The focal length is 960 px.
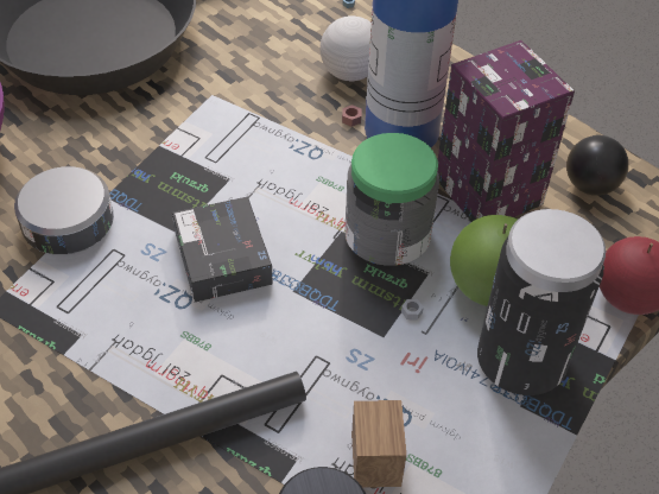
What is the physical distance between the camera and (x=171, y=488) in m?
0.723

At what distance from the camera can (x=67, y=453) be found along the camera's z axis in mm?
711

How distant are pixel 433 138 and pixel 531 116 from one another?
0.168m

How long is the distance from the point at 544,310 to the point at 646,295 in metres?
0.151

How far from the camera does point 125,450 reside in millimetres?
718

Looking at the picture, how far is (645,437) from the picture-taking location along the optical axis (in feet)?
5.857

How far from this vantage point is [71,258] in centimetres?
86.5

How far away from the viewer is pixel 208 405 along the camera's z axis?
74.0cm

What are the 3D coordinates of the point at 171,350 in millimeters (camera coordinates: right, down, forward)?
(-132, 87, 802)

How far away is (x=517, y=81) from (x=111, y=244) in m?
0.388

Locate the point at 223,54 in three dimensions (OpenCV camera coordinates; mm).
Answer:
(-116, -212, 1057)

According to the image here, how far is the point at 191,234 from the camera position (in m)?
0.848

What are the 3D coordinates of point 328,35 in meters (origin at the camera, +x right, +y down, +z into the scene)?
(-0.001, -0.218, 0.993)

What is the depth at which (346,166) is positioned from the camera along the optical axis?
0.946 meters

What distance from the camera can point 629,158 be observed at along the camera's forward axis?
0.961m

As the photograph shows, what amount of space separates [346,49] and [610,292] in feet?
1.203
